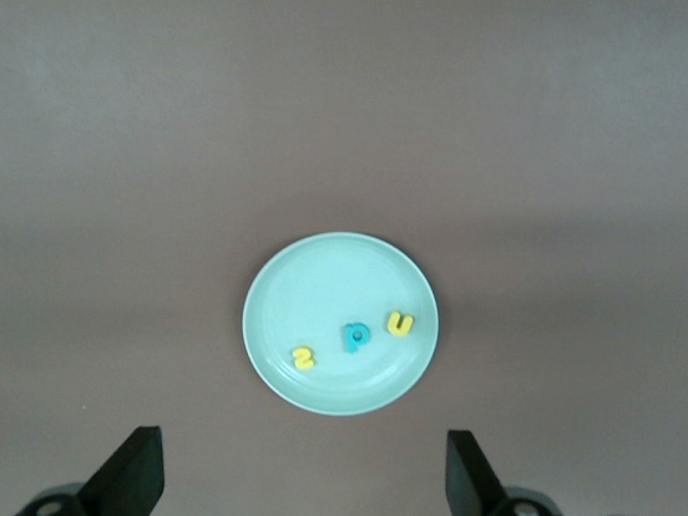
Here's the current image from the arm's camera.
[INFO] estimated depth of the spot at (638, 256): 496 mm
[INFO] camera depth of the spot at (26, 377): 526 mm
[INFO] the spot at (495, 212) depth: 485 mm
[INFO] the spot at (590, 121) observed depth: 464 mm
